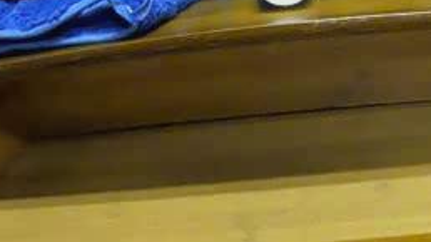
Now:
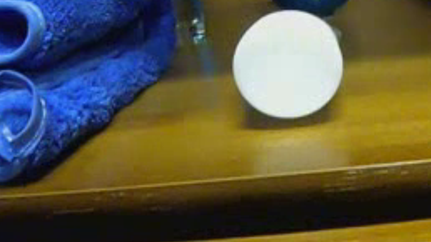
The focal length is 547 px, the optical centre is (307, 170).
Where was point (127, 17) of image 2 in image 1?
out of view
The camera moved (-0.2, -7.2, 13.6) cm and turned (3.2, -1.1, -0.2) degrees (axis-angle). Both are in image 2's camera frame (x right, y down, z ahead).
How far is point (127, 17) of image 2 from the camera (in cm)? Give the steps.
In image 1: out of view, so can't triangulate
Estimated depth ~ 22.9 cm
